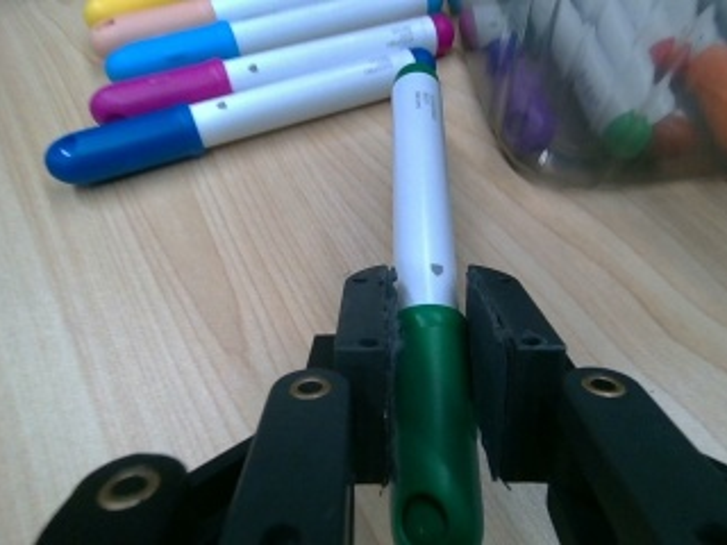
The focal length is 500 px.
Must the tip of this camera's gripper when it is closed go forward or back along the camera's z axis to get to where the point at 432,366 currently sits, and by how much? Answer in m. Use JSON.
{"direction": "back", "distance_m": 0.023}

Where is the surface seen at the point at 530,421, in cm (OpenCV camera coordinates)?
(2.5, 2.2, 7.2)

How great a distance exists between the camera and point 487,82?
17.2 centimetres

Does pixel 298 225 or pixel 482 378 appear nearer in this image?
pixel 482 378

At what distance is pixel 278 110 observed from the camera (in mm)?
170

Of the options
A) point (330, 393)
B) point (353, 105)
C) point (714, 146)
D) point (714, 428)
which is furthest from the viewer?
point (353, 105)

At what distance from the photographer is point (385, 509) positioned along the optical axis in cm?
10.3

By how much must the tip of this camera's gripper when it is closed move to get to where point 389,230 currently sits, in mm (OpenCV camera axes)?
(-6, -20, 46)

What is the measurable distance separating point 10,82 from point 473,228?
7.27 inches

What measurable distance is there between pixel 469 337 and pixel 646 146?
96mm

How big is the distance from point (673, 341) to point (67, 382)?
0.17 meters

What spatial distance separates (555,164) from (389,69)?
0.225 feet

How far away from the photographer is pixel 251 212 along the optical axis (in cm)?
16.2

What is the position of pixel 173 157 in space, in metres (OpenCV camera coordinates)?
(-0.062, -0.038, 0.166)

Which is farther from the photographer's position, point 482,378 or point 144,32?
point 144,32

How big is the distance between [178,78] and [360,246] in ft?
0.29

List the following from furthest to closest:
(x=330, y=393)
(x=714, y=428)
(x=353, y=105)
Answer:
(x=353, y=105) → (x=714, y=428) → (x=330, y=393)

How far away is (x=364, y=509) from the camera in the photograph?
10.2 cm

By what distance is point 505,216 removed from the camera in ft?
0.52

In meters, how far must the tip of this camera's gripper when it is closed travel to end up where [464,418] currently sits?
0.03

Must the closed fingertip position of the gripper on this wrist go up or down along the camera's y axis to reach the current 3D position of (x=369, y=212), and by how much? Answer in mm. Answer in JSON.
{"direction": "up", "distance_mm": 26}

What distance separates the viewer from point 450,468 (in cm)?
7.9

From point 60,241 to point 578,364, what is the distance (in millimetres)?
160

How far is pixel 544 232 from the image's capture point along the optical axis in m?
0.16

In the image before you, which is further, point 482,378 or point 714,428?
point 714,428

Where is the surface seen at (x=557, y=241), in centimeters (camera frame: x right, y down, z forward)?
(6.2, -1.0, 15.4)

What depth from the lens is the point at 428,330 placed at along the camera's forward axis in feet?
0.30
